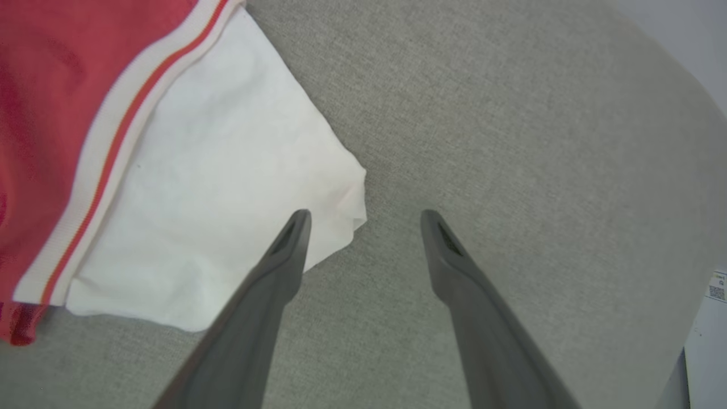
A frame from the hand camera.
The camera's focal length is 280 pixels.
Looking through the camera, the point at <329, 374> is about 6.2 inches away.
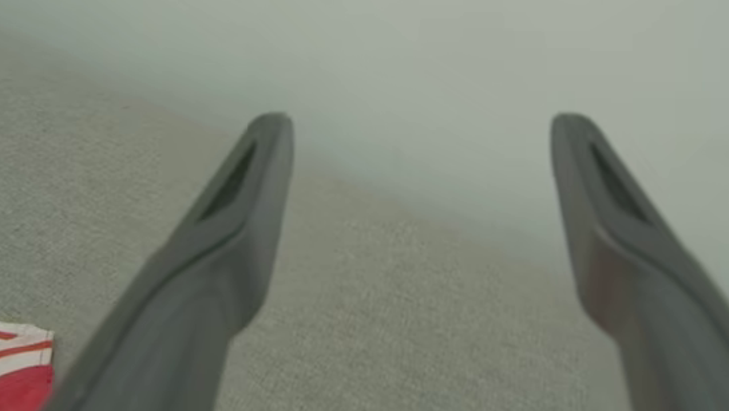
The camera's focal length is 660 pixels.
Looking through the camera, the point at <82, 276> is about 14.3 inches away.
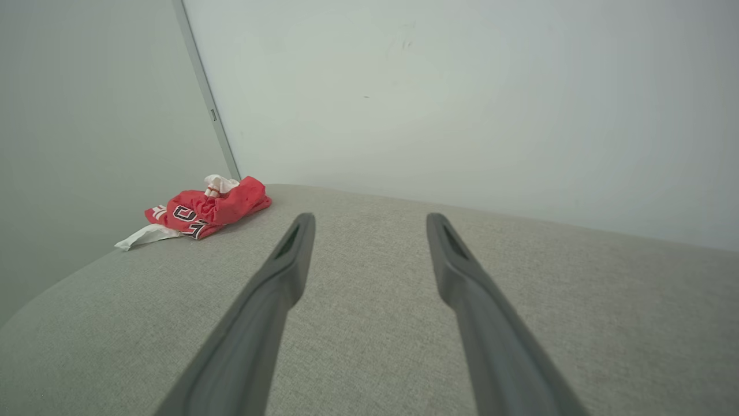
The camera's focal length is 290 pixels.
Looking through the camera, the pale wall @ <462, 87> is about 20.6 inches away.
